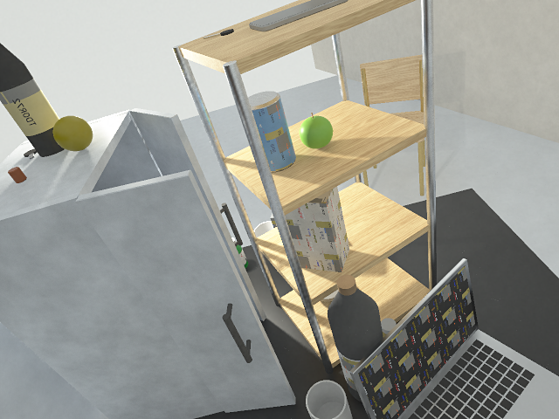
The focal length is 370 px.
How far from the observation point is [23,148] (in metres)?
0.713

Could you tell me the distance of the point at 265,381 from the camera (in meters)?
0.720

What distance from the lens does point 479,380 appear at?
0.712m

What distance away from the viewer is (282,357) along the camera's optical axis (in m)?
0.870

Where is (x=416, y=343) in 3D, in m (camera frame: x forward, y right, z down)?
(0.671, 0.245, 0.240)

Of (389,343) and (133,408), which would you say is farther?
(133,408)

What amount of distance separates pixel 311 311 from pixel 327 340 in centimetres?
21.2

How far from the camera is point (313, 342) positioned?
2.827 ft

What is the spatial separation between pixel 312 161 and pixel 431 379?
487 mm

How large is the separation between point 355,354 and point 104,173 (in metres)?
0.619

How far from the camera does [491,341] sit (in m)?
0.764

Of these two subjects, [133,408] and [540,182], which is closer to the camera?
[133,408]

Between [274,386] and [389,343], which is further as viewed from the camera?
[274,386]

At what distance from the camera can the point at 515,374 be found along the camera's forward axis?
703mm

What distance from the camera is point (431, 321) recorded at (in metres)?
0.685

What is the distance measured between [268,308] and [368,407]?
41.2cm

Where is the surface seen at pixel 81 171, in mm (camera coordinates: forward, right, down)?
(543, -287, -55)
